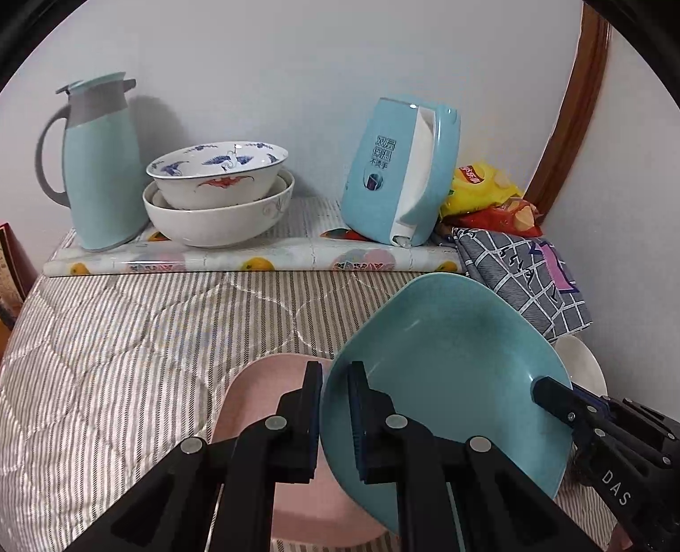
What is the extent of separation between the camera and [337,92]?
352 millimetres

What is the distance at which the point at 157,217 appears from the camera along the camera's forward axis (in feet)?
0.775

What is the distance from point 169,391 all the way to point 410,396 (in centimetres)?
19.2

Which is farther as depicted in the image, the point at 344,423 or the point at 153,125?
the point at 153,125

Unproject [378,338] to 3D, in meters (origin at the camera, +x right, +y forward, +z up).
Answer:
(0.020, 0.141, -0.033)

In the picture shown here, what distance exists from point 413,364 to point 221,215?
214 millimetres

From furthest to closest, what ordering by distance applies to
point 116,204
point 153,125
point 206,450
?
point 153,125 > point 116,204 > point 206,450

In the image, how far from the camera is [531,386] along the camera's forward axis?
13.4cm

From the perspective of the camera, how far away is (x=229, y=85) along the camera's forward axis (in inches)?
11.93

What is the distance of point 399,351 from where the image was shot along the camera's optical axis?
0.145 m

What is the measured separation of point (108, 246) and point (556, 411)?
485 mm

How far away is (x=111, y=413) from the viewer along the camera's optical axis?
0.490 ft

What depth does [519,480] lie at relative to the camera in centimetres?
4.6

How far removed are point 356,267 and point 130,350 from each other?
263 millimetres

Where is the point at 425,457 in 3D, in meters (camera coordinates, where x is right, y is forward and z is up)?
(0.024, 0.060, -0.049)

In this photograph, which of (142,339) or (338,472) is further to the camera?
(142,339)

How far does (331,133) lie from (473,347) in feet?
1.238

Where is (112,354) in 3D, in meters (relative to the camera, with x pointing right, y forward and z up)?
(-0.219, 0.188, -0.069)

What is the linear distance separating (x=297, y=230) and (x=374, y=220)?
0.107 m

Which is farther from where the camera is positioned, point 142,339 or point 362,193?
point 362,193

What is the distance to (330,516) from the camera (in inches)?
5.41

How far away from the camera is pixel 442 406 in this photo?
13.1 cm

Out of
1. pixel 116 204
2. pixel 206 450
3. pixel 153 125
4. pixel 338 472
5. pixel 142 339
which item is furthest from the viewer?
pixel 153 125
